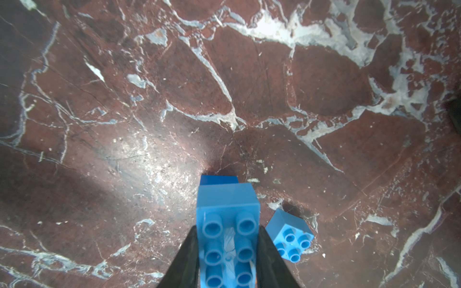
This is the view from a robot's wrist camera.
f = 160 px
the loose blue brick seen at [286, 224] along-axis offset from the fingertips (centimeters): 3.3
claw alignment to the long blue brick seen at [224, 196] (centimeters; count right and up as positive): [-0.2, 2.6]
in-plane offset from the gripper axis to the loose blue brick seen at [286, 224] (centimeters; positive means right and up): [5.1, -3.5]
